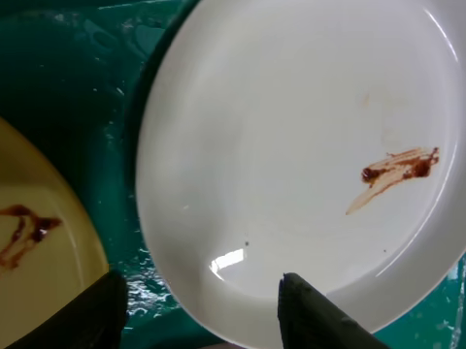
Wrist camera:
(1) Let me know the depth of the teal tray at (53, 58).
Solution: roughly 11.0 cm
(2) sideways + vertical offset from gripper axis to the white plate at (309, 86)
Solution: 4.7 cm right, 4.7 cm up
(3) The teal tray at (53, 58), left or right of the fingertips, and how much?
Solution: 5.1 cm left
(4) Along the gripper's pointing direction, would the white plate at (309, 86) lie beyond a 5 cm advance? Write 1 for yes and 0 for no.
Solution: 1
